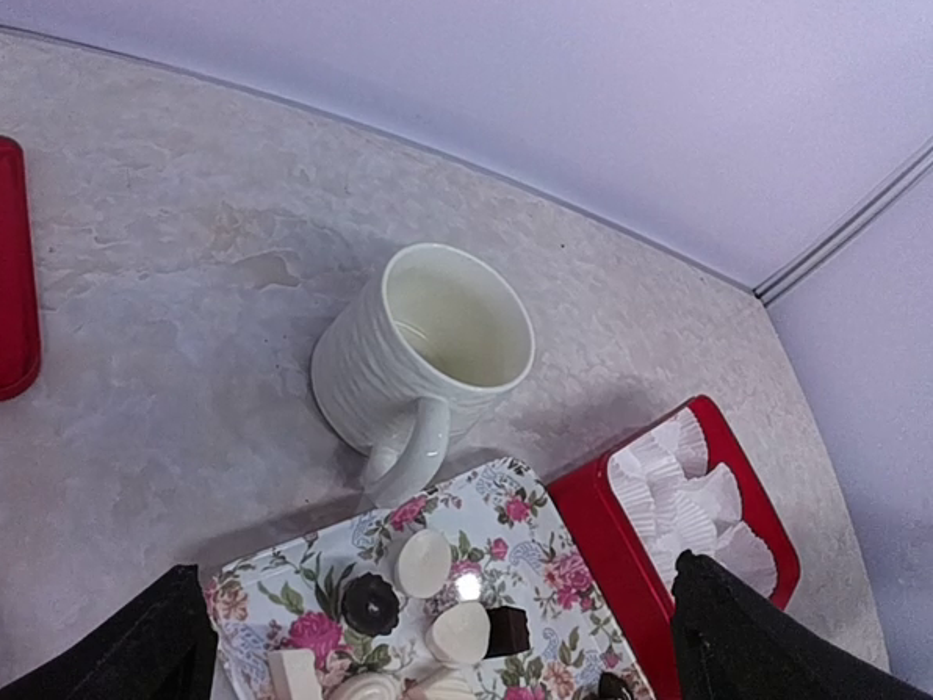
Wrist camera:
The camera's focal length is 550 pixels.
Which way should the camera pan to bring the flowered tray at pixel (273, 598) to the centre of the view, left or right?
=> left
The flowered tray at pixel (273, 598) would linger in the frame longest under a pan in which direction, right or left?
=> left
